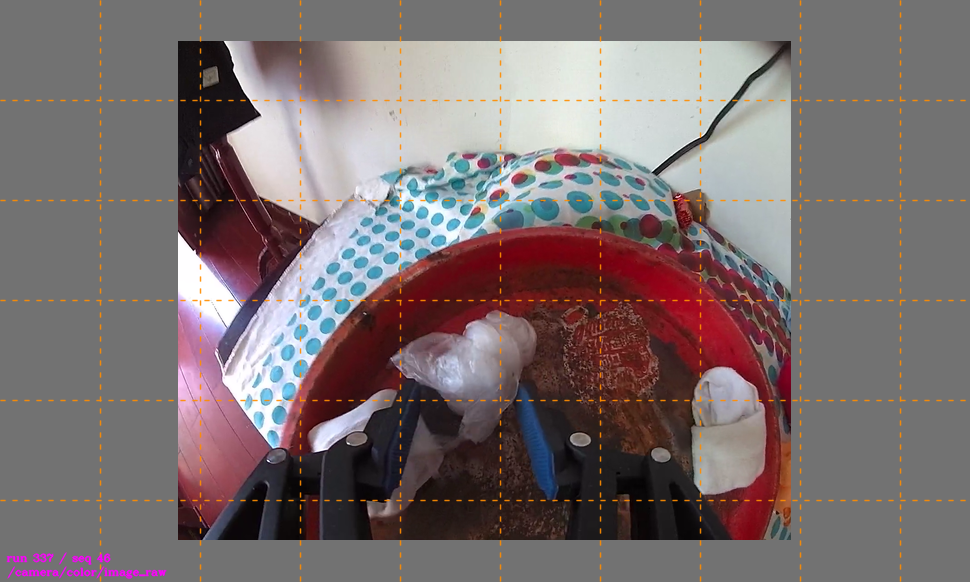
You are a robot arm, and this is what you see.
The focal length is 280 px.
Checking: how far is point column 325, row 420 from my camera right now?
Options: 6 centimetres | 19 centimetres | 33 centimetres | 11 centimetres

11 centimetres

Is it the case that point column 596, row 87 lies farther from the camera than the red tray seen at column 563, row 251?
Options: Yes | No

Yes

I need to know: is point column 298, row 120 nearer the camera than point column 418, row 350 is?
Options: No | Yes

No

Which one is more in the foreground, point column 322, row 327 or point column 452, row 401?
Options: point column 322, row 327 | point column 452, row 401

point column 452, row 401

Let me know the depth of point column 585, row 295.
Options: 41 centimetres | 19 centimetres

19 centimetres

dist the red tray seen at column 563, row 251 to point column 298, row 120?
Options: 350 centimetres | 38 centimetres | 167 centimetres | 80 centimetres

80 centimetres

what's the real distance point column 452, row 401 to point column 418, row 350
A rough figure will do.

3 centimetres.

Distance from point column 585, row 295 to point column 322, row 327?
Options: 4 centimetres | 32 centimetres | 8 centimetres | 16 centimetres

32 centimetres

